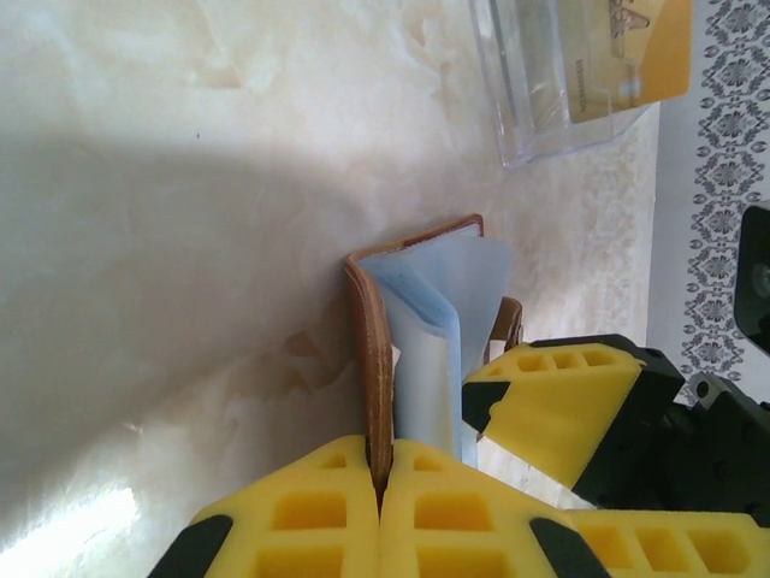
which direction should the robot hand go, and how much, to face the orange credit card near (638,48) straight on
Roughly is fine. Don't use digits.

right by twelve centimetres and up by eight centimetres

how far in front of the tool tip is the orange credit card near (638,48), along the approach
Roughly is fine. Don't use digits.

eighteen centimetres

